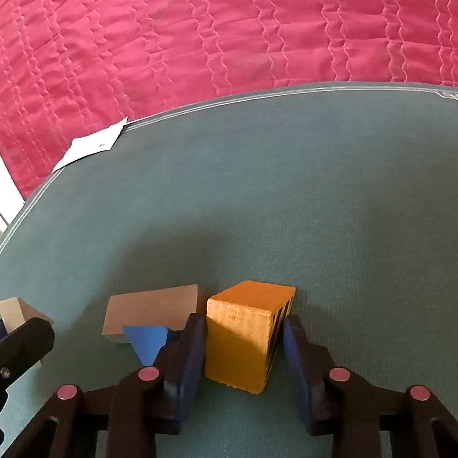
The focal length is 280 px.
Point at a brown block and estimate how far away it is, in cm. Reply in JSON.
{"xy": [165, 307], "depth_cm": 13.9}
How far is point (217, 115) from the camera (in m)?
0.347
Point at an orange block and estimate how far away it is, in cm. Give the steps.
Pixel: (245, 317)
Opposite edges: (207, 318), (275, 341)
Apparent size = √((275 - 207)² + (341 - 318)²) = 72 px
True size ≈ 3.0 cm
Depth = focal length · true size / apparent size = 280 · 3.0 / 72 = 11.7 cm
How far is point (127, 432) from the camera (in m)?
0.052
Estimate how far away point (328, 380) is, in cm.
7.3
